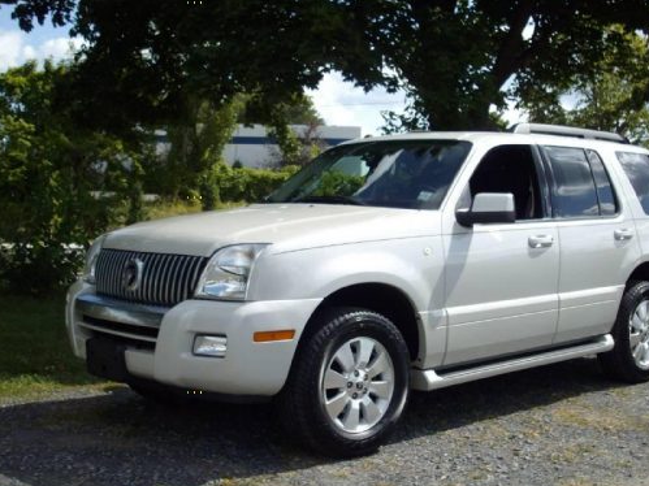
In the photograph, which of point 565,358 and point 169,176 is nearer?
point 565,358

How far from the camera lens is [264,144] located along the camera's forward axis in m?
74.5

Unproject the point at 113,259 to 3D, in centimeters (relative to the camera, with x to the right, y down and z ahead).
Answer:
(-130, 10, 538)

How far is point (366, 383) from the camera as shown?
503 cm

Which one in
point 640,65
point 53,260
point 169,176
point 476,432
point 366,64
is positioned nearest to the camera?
point 476,432

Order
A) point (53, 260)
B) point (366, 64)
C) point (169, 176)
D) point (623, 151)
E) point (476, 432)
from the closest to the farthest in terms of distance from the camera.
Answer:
1. point (476, 432)
2. point (623, 151)
3. point (366, 64)
4. point (53, 260)
5. point (169, 176)

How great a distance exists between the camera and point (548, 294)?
19.8 feet

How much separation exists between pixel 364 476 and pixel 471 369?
1251 mm

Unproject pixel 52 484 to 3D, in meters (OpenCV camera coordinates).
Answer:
(-1.37, 1.22, 4.41)

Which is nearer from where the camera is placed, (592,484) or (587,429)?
(592,484)

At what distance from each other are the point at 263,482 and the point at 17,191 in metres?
17.8

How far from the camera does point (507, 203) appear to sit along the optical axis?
535 cm

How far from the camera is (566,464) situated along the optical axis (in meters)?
4.89

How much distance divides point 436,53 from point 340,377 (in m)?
5.86

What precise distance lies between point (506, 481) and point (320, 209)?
2.05 meters

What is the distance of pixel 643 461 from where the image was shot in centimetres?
494

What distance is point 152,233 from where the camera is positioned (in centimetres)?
523

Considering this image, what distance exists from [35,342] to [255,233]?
4.28 metres

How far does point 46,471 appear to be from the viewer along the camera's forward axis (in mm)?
4620

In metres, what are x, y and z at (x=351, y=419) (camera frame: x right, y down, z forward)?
(0.16, 1.01, 4.97)

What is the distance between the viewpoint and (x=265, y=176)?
4137cm

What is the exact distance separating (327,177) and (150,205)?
76.5 ft

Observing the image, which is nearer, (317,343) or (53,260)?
(317,343)
